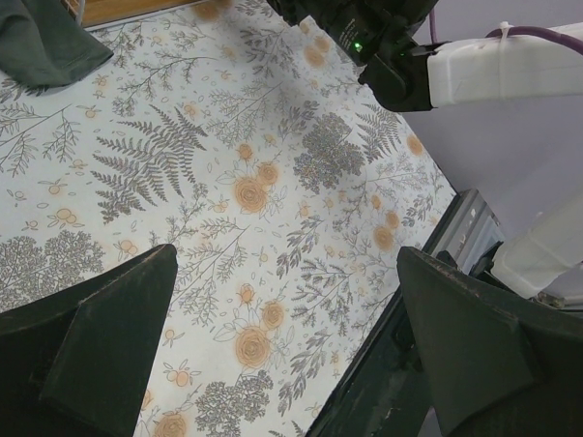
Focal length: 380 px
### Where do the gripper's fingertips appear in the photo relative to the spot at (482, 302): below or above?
In the photo, the gripper's fingertips are above the spot at (482, 302).

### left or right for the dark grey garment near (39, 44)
Easy: left.

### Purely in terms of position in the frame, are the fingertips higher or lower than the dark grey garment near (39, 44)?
The fingertips are lower in the frame.

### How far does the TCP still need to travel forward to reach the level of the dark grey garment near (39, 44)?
Estimated 9.8 inches.

